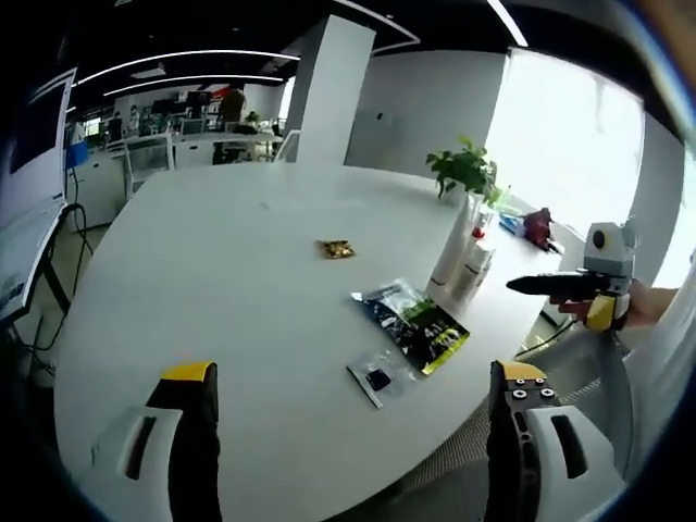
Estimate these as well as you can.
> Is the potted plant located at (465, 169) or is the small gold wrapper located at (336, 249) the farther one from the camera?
The potted plant
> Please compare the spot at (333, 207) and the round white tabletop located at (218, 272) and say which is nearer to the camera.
The round white tabletop located at (218, 272)
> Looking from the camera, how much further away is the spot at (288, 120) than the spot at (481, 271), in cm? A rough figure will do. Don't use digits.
Two hundred thirty-three centimetres
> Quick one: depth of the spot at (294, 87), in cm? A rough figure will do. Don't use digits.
Two hundred forty-four centimetres
